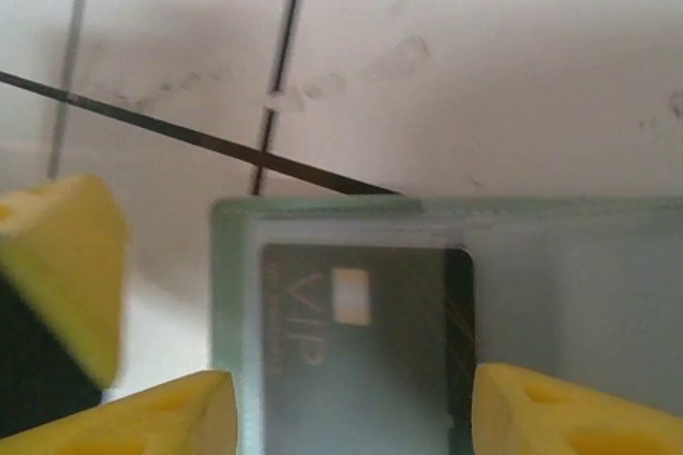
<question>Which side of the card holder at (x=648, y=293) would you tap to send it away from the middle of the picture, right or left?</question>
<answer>Left</answer>
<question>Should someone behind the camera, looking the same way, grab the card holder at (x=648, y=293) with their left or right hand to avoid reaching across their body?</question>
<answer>Right</answer>
